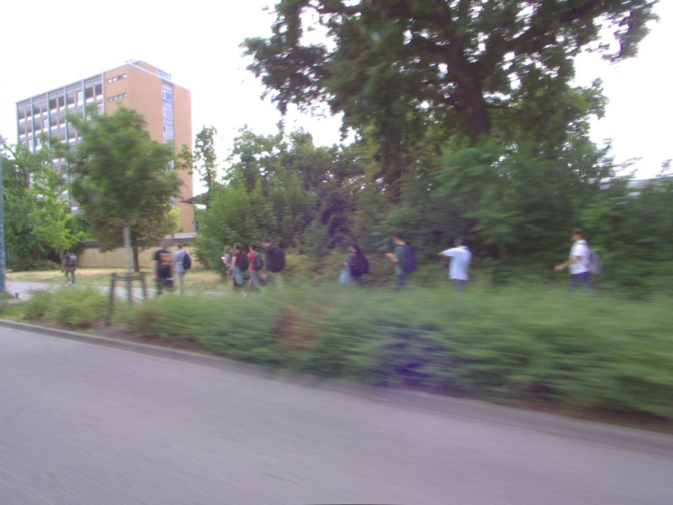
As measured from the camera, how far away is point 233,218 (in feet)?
63.2

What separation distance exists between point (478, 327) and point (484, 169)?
5.95 meters

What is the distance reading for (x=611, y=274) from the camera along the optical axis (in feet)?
29.2

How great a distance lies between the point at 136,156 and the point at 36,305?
5039 mm

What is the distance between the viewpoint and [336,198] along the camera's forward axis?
2698 centimetres

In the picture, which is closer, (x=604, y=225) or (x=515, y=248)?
(x=604, y=225)

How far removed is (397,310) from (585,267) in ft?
15.3

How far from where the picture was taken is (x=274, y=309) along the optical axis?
5933mm

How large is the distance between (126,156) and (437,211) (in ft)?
26.5

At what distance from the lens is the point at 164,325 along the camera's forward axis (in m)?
7.10

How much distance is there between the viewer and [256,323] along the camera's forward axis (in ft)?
19.5

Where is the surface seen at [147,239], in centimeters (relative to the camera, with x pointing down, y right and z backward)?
(-87, -1284, -2866)

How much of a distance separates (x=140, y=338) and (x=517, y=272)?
27.3ft

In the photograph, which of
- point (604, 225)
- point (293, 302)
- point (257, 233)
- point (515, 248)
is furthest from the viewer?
point (257, 233)

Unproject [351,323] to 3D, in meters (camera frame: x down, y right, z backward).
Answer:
(0.83, 0.18, -4.96)

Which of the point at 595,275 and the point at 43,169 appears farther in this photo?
the point at 43,169

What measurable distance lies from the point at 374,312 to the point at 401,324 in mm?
547

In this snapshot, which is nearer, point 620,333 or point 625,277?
point 620,333

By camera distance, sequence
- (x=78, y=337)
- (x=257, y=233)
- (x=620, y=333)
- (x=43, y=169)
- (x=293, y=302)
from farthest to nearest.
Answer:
(x=43, y=169), (x=257, y=233), (x=78, y=337), (x=293, y=302), (x=620, y=333)

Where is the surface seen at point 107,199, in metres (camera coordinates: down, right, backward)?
(-1.05, -4.74, -8.74)

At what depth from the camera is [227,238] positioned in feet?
64.8

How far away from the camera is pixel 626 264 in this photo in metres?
8.98

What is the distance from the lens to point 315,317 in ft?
18.8
